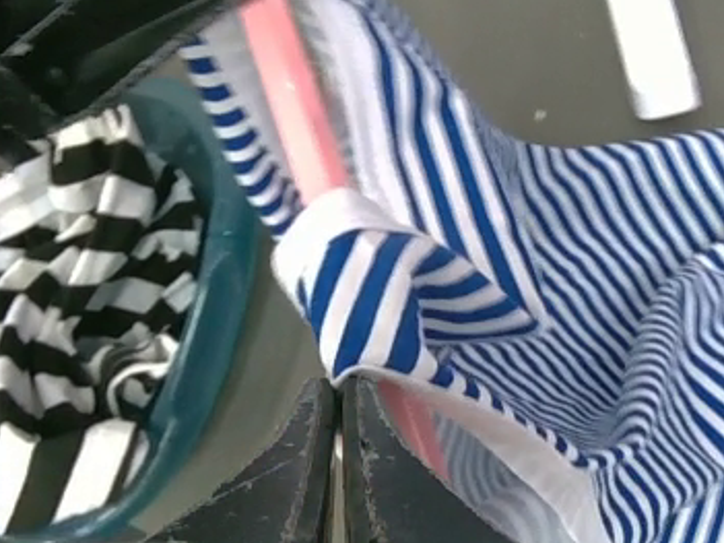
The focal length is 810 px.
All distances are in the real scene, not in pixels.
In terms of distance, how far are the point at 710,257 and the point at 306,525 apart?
340 mm

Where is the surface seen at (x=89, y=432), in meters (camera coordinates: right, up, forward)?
(-0.122, -0.072, 0.359)

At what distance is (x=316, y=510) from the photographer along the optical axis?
0.09m

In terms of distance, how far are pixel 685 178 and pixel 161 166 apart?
296 mm

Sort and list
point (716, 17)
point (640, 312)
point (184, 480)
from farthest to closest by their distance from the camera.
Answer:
point (184, 480), point (716, 17), point (640, 312)

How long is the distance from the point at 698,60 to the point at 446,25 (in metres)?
0.14

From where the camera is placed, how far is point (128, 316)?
462 millimetres

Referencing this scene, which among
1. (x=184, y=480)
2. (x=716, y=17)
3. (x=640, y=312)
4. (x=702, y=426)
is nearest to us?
(x=702, y=426)

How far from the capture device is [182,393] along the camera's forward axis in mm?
385

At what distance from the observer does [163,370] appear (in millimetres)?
388

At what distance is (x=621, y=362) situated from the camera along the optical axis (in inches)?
15.11

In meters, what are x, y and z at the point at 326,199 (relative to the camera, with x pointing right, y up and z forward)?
(-0.007, 0.015, 0.172)

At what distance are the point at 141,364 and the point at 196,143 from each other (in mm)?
124

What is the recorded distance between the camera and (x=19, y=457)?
1.162 feet

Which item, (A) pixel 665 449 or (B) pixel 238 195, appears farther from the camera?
(B) pixel 238 195

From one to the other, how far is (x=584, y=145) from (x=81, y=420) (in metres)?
0.29

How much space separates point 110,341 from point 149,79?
0.477 ft

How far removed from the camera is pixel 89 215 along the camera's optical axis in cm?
42.8

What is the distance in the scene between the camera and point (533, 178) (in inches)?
15.86

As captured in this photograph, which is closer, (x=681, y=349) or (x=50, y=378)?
(x=681, y=349)

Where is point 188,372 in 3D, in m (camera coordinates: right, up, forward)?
(-0.083, -0.048, 0.386)

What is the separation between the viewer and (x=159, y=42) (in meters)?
0.18

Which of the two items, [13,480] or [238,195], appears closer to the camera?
[13,480]
